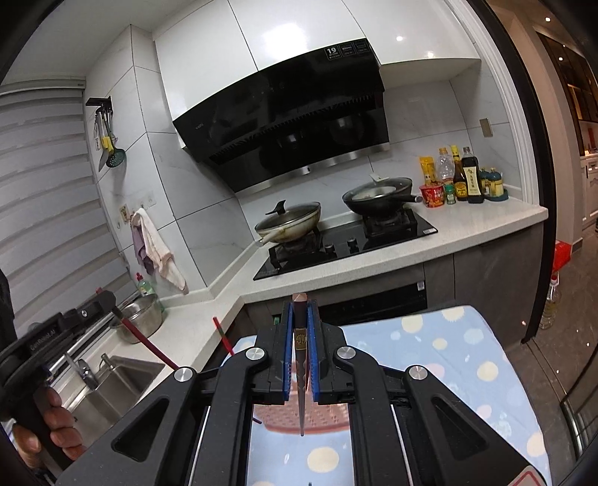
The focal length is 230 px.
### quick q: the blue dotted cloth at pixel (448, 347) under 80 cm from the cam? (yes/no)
Yes

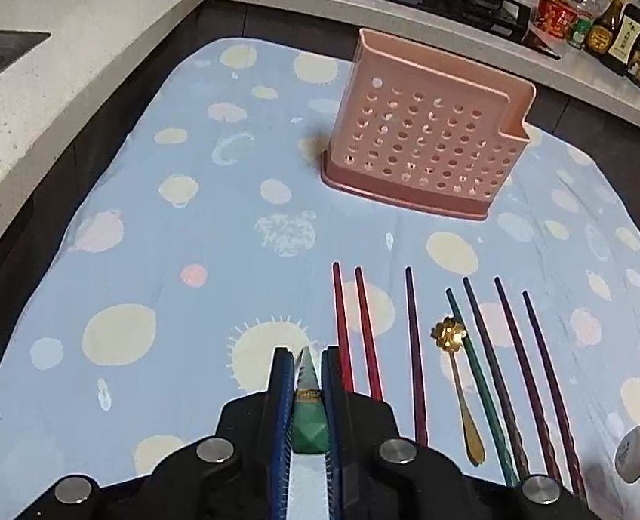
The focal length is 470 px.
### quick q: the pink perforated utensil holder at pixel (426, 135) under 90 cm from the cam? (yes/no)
Yes

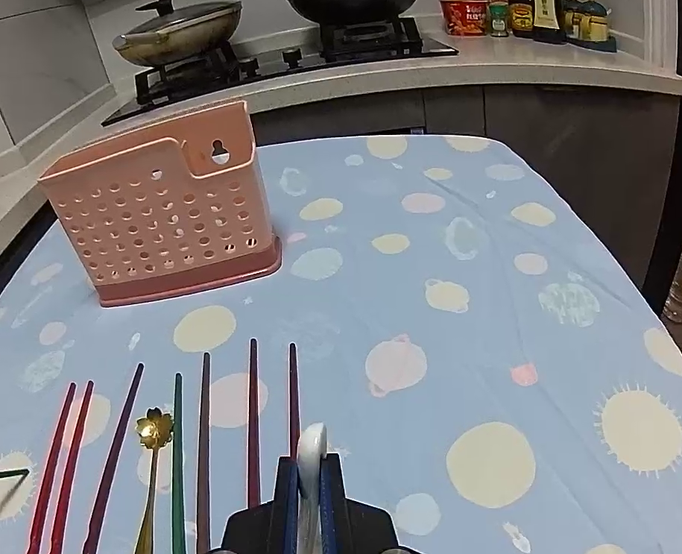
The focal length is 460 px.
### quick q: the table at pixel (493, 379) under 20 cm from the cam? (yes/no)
No

